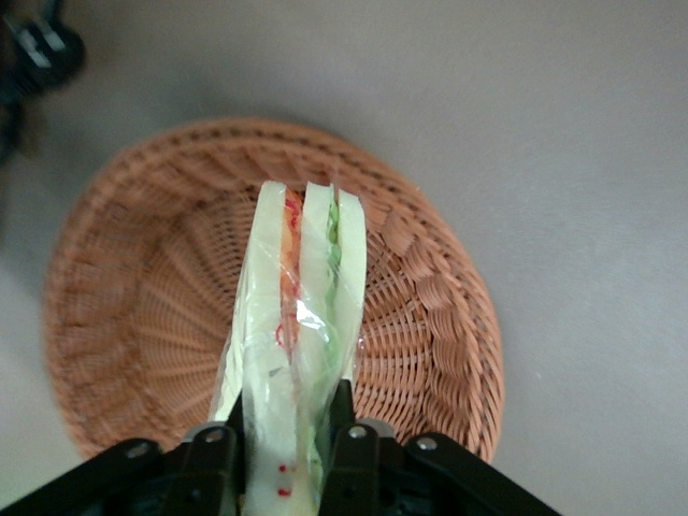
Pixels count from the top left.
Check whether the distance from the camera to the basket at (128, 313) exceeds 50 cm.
no
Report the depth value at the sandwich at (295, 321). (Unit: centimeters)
The sandwich at (295, 321) sits about 13.3 cm away.
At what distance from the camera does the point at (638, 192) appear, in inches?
9.2 in from the camera.
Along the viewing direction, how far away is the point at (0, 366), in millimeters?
The depth is 359 mm.
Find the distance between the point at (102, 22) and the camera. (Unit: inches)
About 11.1 in.
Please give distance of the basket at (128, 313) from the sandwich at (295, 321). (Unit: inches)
That's roughly 8.5 in.
